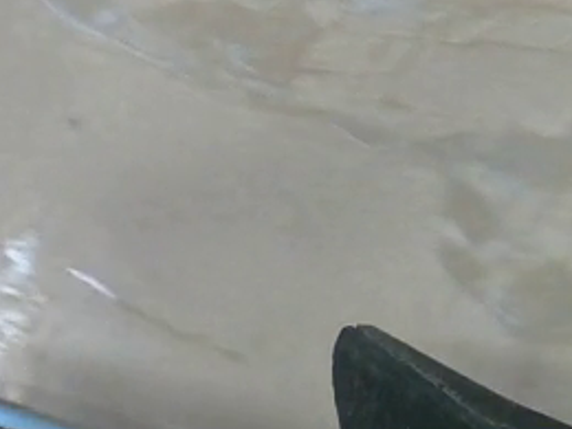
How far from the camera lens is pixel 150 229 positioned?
0.22 m

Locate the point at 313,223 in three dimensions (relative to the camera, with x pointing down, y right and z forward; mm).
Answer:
(2, 5, 223)

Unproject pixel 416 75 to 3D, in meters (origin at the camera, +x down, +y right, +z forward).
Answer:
(-0.031, 0.028, 0.229)

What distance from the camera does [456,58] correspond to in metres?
0.23

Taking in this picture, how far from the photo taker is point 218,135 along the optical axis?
22.7 cm

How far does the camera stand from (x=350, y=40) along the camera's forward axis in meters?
0.23

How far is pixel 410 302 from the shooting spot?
220 millimetres

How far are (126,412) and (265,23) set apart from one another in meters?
0.10

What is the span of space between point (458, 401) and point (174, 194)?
122 millimetres

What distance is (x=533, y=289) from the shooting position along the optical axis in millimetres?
220

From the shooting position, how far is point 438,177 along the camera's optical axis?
225 millimetres

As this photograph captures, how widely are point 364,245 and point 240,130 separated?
3.8 cm

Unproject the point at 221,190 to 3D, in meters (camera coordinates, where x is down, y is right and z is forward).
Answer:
(-0.006, -0.016, 0.225)

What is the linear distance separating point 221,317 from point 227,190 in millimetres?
30

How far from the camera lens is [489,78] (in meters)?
0.23

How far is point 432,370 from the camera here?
128 mm
